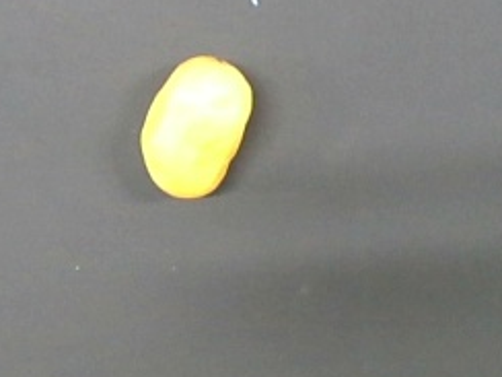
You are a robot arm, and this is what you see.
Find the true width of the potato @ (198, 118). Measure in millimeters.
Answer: 59
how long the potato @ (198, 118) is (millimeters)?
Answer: 89
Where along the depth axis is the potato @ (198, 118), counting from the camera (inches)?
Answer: 19.1
